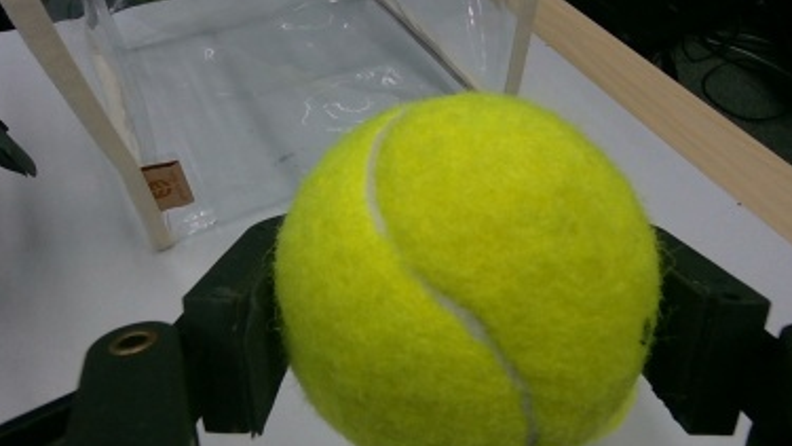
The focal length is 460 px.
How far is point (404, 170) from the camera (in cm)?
6.4
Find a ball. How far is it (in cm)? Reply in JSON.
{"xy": [463, 282], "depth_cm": 5.8}
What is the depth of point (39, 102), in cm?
32.4
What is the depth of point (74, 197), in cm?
27.8
